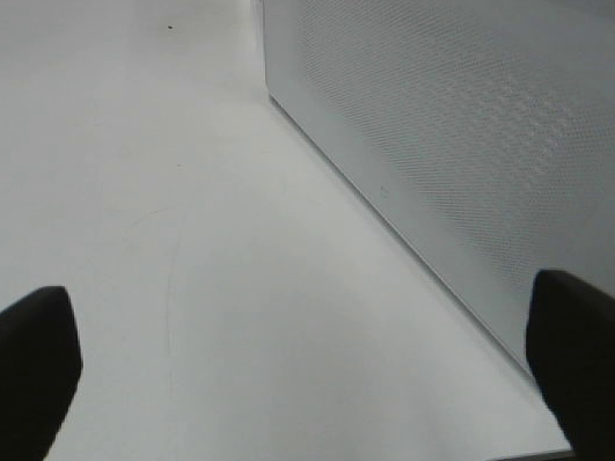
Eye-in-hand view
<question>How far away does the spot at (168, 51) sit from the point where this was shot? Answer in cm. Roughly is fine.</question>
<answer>59</answer>
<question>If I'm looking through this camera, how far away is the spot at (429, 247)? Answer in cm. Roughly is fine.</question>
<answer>41</answer>
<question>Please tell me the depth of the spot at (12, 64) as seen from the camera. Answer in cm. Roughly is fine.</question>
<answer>57</answer>
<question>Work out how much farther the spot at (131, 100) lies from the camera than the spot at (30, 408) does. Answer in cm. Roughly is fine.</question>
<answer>44</answer>
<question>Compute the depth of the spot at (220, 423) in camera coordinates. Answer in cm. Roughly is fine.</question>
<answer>36</answer>
